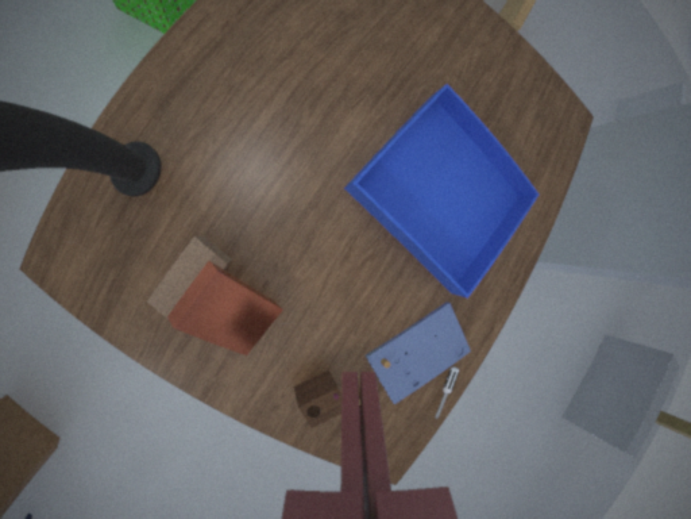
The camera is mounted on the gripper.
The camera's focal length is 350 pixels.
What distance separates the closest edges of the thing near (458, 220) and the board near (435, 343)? roughly 2 centimeters
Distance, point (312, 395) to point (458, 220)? roughly 40 centimeters
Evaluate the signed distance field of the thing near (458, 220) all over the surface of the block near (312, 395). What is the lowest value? roughly 25 centimeters
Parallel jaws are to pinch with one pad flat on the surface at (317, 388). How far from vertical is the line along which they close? roughly 90°
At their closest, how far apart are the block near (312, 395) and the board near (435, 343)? roughly 7 centimeters
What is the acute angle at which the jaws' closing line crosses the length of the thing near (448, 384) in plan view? roughly 73°
